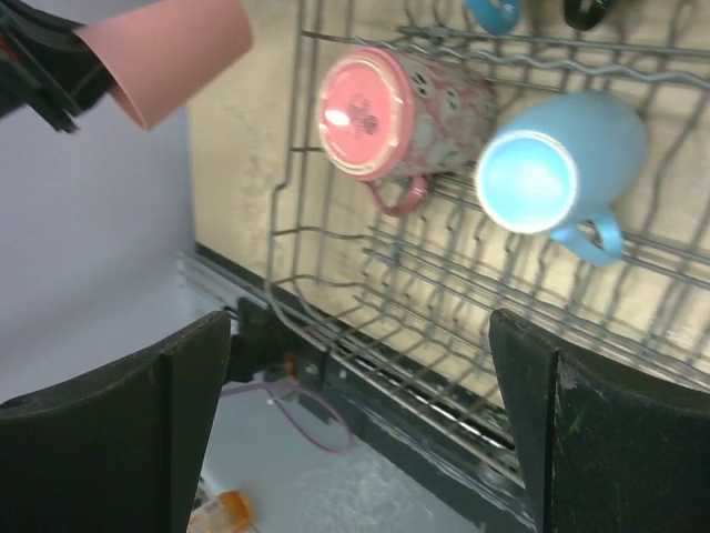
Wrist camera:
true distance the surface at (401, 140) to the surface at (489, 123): 10.7 centimetres
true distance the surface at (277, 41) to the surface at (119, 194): 36.4 centimetres
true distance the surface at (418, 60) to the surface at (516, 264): 18.4 centimetres
